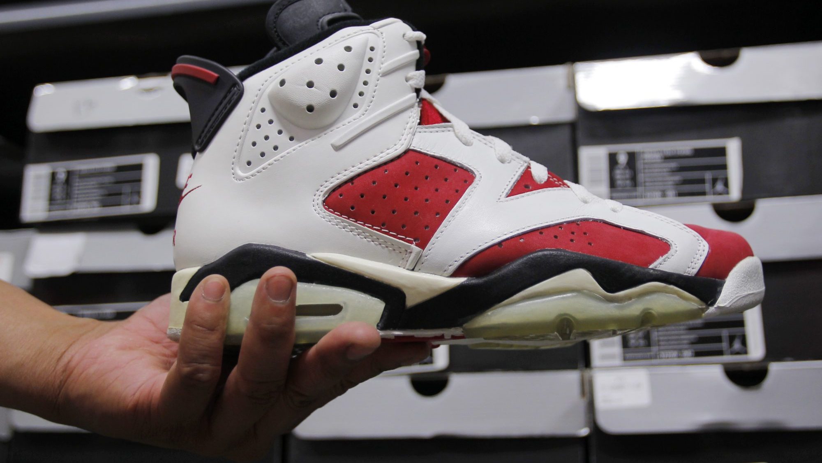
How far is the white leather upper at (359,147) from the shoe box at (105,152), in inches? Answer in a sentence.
Measured in 3D, the distance from the white leather upper at (359,147) to the shoe box at (105,152) is 12.5in.

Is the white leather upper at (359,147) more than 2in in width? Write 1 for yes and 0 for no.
1

